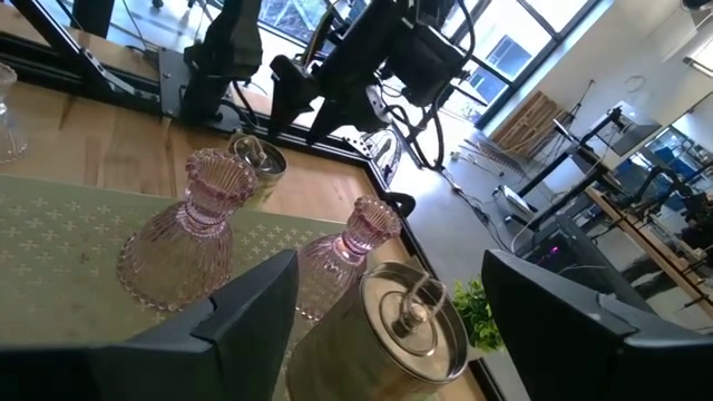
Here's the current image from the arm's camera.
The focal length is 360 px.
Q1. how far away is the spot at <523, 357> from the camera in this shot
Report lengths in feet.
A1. 0.3

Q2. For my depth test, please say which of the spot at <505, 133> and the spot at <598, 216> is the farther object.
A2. spot at <505, 133>

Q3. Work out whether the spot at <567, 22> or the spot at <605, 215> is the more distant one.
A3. spot at <567, 22>

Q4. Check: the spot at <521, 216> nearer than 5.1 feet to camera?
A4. No

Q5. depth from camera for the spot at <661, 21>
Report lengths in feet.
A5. 15.6

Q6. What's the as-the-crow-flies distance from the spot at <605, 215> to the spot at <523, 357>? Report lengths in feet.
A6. 12.4

